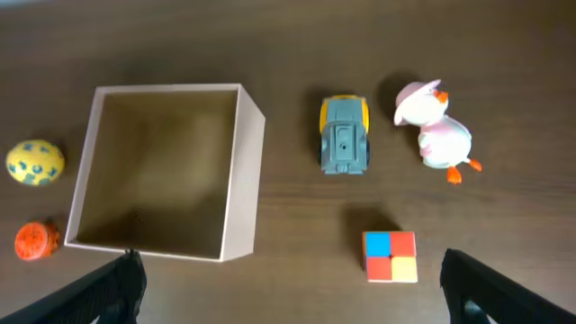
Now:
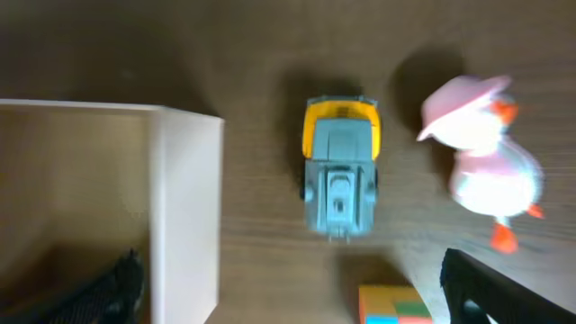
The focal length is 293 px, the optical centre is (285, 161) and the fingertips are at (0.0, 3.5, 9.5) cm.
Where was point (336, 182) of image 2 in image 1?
[341, 131]
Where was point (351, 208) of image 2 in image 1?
[351, 147]
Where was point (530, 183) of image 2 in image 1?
[465, 139]
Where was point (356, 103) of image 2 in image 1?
[353, 96]
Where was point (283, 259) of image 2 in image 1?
[303, 214]
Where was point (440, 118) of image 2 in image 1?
[403, 101]
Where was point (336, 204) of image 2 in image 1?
[341, 146]
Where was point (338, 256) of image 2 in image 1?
[345, 210]
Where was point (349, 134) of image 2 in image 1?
[348, 107]
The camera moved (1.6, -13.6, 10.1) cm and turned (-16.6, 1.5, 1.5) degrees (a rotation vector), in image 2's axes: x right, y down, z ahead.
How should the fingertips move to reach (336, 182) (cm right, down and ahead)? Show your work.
Match in image 1: (341, 131)
Lens distortion: small
Corrected for the turn = (341, 131) rotated by (16.6, -1.5, -1.5) degrees = (335, 39)
Shift in y = 39 - 182 = -143 px
Pixels from centre = 39 - 161 = -122 px
Depth = (focal length * move down - pixels from centre * move ahead) / shift = (293 * (-13.6) - (-122) * 10.1) / (-143) = (-3984.8 - (-1232.2)) / (-143) = -2752.6 / (-143) = 19.2 cm
Right of the camera = (x - centre x) * depth / focal length = (336 - 285) * 19.2 / 293 = 3.3 cm
Down from the camera = (y - centre y) * depth / focal length = (182 - 161) * 19.2 / 293 = 1.4 cm
From the fingertips = (right, down, depth) - fingertips = (3.3, 1.4, 19.2) - (0.0, 3.5, 9.5) = (3.3, -2.1, 9.7) cm
Between the fingers? no
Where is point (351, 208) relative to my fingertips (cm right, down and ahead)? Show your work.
Match in image 1: (351, 147)
Lens distortion: small
Corrected for the turn = (351, 147) rotated by (16.6, -1.5, -1.5) degrees = (345, 57)
Shift in y = 57 - 208 = -151 px
Pixels from centre = 57 - 161 = -104 px
Depth = (focal length * move down - pixels from centre * move ahead) / shift = (293 * (-13.6) - (-104) * 10.1) / (-151) = (-3984.8 - (-1050.4)) / (-151) = -2934.4 / (-151) = 19.4 cm
Right of the camera = (x - centre x) * depth / focal length = (351 - 285) * 19.4 / 293 = 4.4 cm
Down from the camera = (y - centre y) * depth / focal length = (208 - 161) * 19.4 / 293 = 3.1 cm
From the fingertips = (right, down, depth) - fingertips = (4.4, 3.1, 19.4) - (0.0, 3.5, 9.5) = (4.4, -0.4, 9.9) cm
Between the fingers? no
